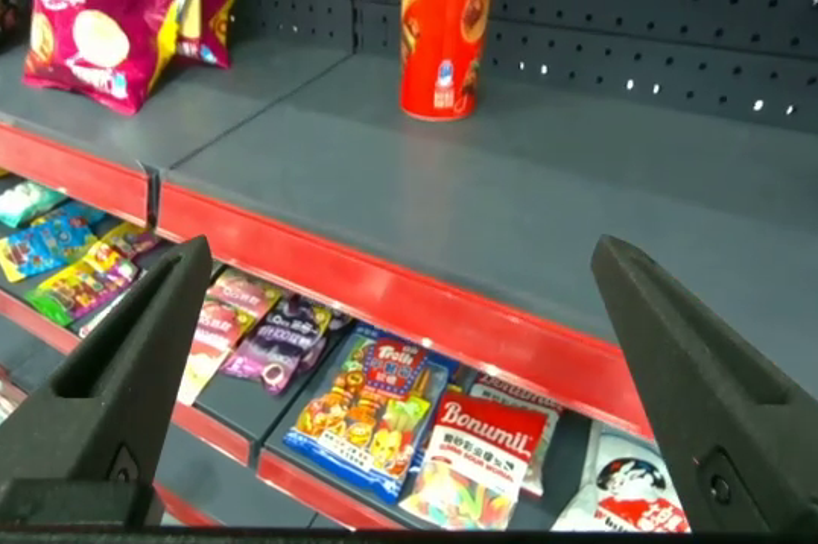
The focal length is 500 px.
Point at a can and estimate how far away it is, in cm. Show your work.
Pixel: (441, 56)
Edges: (402, 59), (479, 59)
Size in pixels = 479 - 402 = 77 px
Physical size ≈ 6.1 cm
Distance from the camera = focal length · physical size / size in pixels = 500 · 6.1 / 77 = 39.6 cm
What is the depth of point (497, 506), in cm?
57.9
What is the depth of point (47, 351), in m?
1.299
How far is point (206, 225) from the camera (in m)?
0.350
